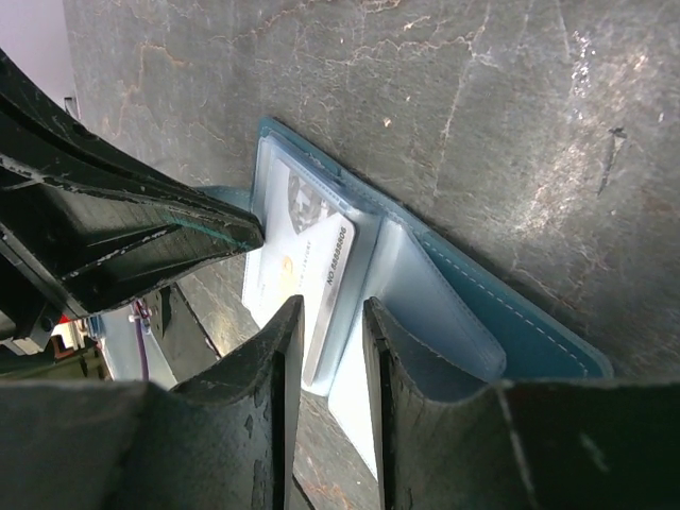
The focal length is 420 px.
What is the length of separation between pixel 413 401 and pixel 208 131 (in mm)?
215

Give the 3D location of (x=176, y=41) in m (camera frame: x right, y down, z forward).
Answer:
(-0.096, -0.127, 0.244)

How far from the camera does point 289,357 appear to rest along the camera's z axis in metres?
0.10

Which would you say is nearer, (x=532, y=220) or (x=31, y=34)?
(x=532, y=220)

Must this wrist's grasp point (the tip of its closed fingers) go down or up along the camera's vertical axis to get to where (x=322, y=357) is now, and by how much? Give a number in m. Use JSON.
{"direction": "down", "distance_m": 0.024}

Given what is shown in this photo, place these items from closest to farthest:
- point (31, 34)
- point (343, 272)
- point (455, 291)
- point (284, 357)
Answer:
point (284, 357) < point (455, 291) < point (343, 272) < point (31, 34)

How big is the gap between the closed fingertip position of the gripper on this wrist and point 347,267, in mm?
15

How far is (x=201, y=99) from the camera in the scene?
23.5 cm

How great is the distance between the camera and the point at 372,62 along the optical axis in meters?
0.13

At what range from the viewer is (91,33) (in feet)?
1.29

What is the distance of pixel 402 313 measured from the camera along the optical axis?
13.9 cm

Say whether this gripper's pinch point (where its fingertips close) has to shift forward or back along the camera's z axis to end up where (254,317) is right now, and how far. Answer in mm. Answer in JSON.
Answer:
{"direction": "forward", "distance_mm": 71}

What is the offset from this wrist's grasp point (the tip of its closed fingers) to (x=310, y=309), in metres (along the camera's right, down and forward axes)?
(-0.009, 0.004, 0.020)

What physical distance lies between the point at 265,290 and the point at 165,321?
0.750ft

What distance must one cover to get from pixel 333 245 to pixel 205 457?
0.344ft

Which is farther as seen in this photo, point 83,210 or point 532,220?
point 83,210

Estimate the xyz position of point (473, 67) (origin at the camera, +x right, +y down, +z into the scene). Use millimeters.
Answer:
(34, -48, 106)

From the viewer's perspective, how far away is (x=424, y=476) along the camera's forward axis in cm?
6.1

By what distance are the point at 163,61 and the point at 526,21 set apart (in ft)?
0.80

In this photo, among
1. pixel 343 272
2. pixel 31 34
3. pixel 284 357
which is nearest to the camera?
pixel 284 357

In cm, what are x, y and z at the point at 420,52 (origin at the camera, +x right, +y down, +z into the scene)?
(2.3, -5.8, 11.7)

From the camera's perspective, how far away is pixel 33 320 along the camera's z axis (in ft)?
0.53

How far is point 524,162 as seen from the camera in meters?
0.10

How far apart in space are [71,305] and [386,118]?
145mm

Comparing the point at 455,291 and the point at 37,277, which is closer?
the point at 455,291

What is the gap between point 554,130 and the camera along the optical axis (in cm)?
9.4

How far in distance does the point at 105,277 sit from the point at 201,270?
4.76 inches
